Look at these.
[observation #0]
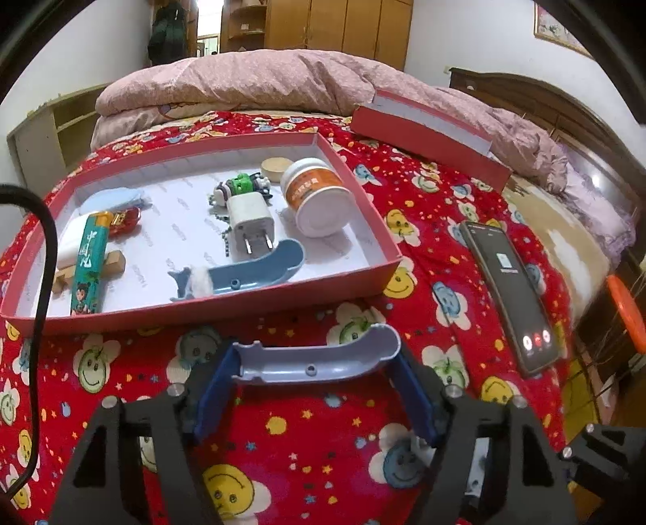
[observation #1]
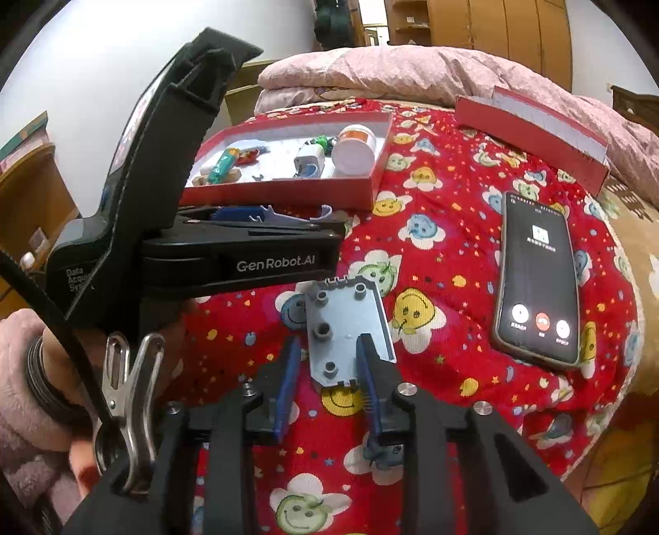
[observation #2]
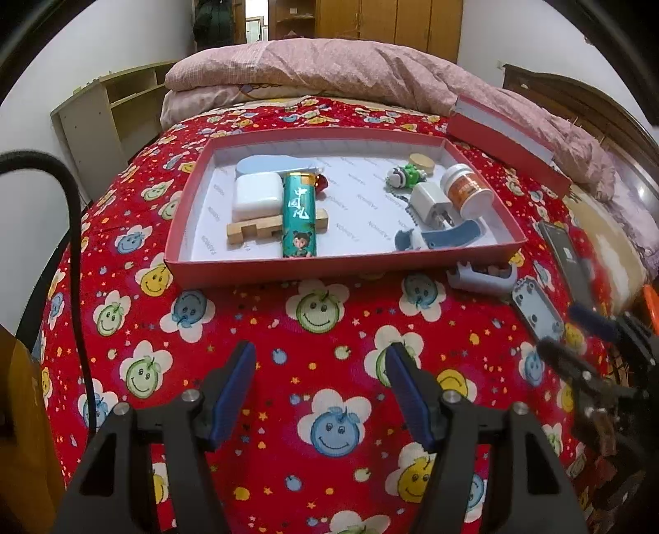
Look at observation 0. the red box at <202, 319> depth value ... 0.12 m
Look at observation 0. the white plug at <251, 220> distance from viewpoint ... 0.14 m
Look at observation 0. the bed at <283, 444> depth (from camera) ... 0.09 m
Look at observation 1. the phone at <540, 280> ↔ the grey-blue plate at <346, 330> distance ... 0.15 m
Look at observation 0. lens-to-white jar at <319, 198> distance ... 0.14 m
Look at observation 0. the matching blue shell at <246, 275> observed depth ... 0.14 m
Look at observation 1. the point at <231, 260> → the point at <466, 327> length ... 0.12 m
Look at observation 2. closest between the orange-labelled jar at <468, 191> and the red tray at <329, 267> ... the red tray
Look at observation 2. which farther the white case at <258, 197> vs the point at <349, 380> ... the white case at <258, 197>
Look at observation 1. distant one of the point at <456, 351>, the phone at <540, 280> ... the phone at <540, 280>
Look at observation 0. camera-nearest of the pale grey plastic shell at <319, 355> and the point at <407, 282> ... the pale grey plastic shell at <319, 355>
